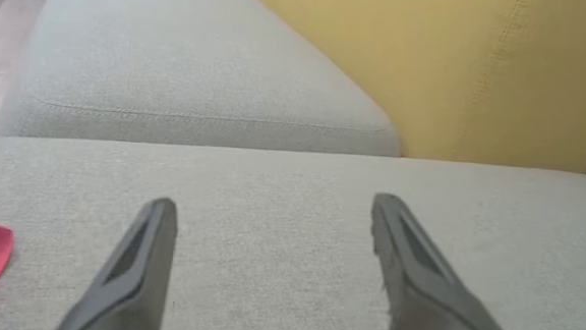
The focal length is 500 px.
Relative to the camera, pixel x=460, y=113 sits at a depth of 73.1 cm.
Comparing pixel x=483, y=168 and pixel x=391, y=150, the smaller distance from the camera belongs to pixel x=483, y=168.
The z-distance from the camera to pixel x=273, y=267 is 31.7 cm.
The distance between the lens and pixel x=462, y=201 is 46.9 cm.
